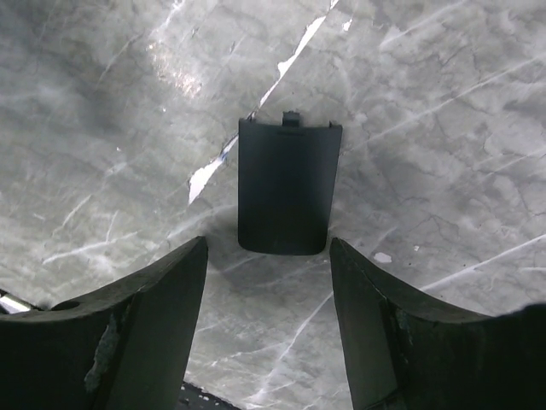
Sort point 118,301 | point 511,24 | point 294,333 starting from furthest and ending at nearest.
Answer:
point 294,333 > point 511,24 > point 118,301

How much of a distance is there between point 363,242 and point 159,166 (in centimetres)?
9.3

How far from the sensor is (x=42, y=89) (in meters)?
0.125

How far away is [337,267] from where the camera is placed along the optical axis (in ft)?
0.422

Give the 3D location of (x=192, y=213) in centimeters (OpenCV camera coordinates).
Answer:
(-3.8, 0.5, 14.6)

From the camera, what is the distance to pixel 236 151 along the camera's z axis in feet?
0.436

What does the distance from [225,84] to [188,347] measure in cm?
9.5

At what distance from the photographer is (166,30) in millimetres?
114

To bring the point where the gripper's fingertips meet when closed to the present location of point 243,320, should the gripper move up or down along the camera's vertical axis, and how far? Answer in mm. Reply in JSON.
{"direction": "down", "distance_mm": 42}

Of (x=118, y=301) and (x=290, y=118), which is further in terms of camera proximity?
(x=290, y=118)

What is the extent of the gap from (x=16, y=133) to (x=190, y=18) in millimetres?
85

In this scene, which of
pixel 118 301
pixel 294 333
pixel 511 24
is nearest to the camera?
pixel 118 301

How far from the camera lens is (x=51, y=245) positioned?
0.156 m

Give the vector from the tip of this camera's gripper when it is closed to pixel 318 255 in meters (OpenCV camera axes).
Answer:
(0.023, 0.006, 0.004)

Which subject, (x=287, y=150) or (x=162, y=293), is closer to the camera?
(x=162, y=293)

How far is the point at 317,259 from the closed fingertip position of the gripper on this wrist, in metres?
0.025

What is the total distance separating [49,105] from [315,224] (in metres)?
0.114

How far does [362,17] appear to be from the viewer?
0.111 metres

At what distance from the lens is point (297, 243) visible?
145 mm

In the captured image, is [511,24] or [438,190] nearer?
[511,24]

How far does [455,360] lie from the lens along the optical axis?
48 millimetres

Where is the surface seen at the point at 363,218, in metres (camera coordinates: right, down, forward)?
(0.036, 0.006, 0.144)

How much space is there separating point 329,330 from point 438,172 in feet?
0.312

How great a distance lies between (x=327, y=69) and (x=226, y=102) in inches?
1.51

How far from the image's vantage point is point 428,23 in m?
0.111

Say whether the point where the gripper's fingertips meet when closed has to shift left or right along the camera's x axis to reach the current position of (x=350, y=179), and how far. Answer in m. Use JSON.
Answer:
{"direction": "right", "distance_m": 0.034}

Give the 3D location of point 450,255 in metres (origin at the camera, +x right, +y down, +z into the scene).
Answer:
(0.077, 0.024, 0.151)
